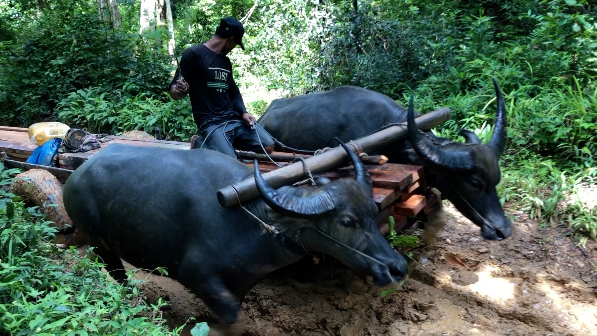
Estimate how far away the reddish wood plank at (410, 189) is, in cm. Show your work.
Endpoints: (419, 180), (400, 199)
Actual size ≈ 21.8 cm
Size in pixels = √((419 - 400)² + (199 - 180)²) = 27 px
Focal length ≈ 440 px
Distance from the camera = focal length · actual size / size in pixels = 440 · 21.8 / 27 = 355.3 cm
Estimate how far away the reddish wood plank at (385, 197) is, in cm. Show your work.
Endpoints: (372, 194), (401, 194)
Actual size ≈ 20.3 cm
Size in pixels = 401 - 372 = 29 px
Distance from the camera = focal length · actual size / size in pixels = 440 · 20.3 / 29 = 308.0 cm
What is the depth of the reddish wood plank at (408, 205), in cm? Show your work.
Endpoints: (395, 213), (426, 200)
Actual size ≈ 27.0 cm
Size in pixels = √((426 - 395)² + (213 - 200)²) = 34 px
Distance from the camera = focal length · actual size / size in pixels = 440 · 27.0 / 34 = 349.4 cm
